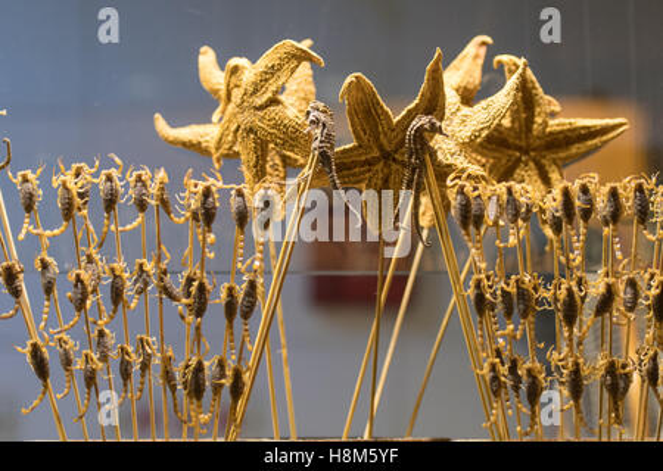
further back: the surface at (535, 13) or the dried starfish located at (389, 131)	The surface at (535, 13)
the wooden stick located at (457, 283) distance to camera	61.9 cm
the starfish on a stick located at (252, 109) or the surface at (117, 46) farther away	The surface at (117, 46)
the surface at (298, 13) observed depth	82.4 cm
camera depth of the surface at (659, 128)	80.3 cm
